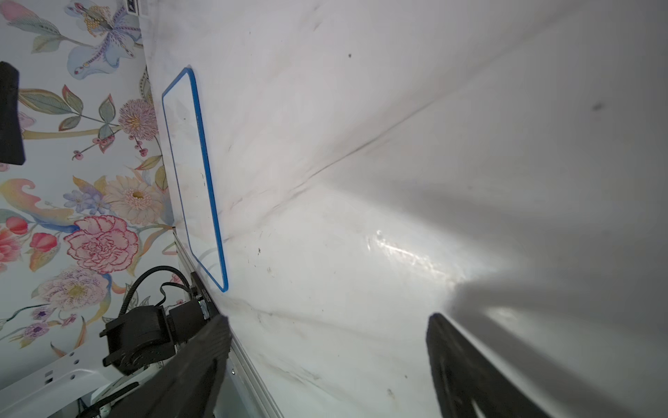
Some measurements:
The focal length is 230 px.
Measured along the approach axis, the fingertips are short of the blue-framed whiteboard @ <186, 138> by 0.307 m.
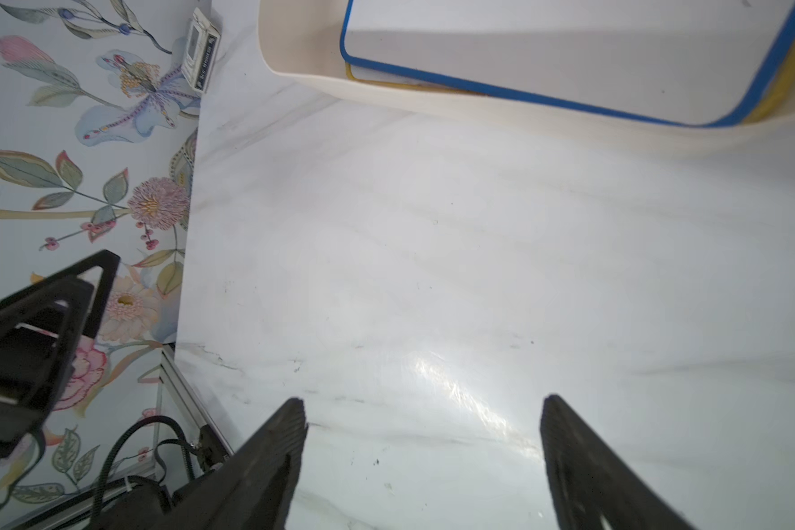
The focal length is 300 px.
Measured along the approach axis, the fingertips are short of the whiteboard @ <656, 56> by 0.137 m.
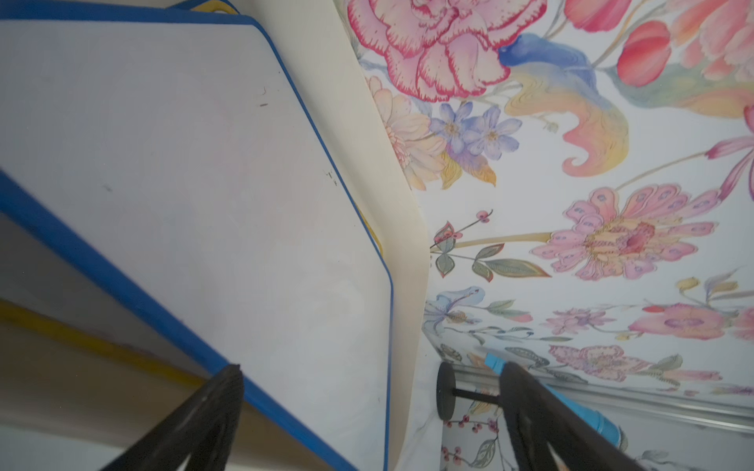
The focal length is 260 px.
Measured along the approach axis, the fingertips are short of the blue-framed whiteboard @ <205, 172> by 0.098 m.
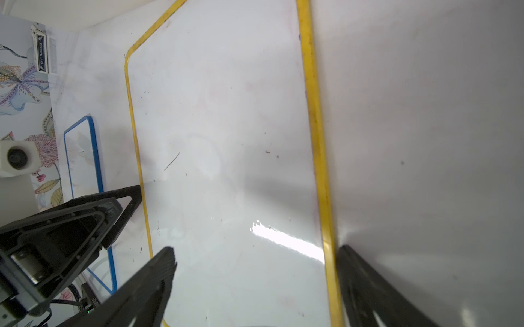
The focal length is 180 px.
Measured along the approach axis, the fingertips are short of the blue-framed whiteboard @ <79, 135> by 0.273 m.
